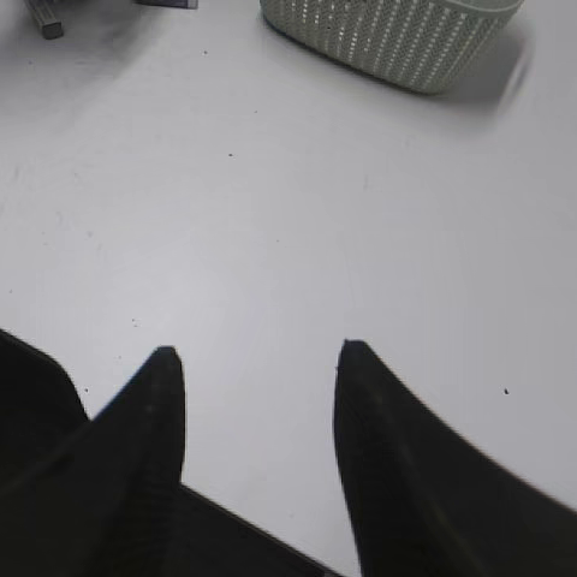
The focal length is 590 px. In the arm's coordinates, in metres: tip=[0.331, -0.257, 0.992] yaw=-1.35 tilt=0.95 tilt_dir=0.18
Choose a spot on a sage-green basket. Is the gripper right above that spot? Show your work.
Sage-green basket: at (399, 35)
Going straight down, the gripper lands at: (236, 521)
Gap right in the picture ≈ 0.112 m
Gap up in the picture ≈ 0.314 m
Picture right, in the arm's axes = (cos(yaw), sin(yaw)) = (cos(-1.35), sin(-1.35)) = (0.219, -0.976)
Picture up, in the arm's axes = (-sin(yaw), cos(yaw)) = (0.976, 0.219)
Move = gap right · picture right + gap up · picture up = 0.112 · (0.219, -0.976) + 0.314 · (0.976, 0.219) = (0.331, -0.041) m
New position = tip + move = (0.331, -0.257) + (0.331, -0.041) = (0.662, -0.298) m
Distance to move = √(0.331² + (-0.041)²) = 0.334 m
Lined up (within 0.02 m)? 0.334 ≥ 0.02, so no
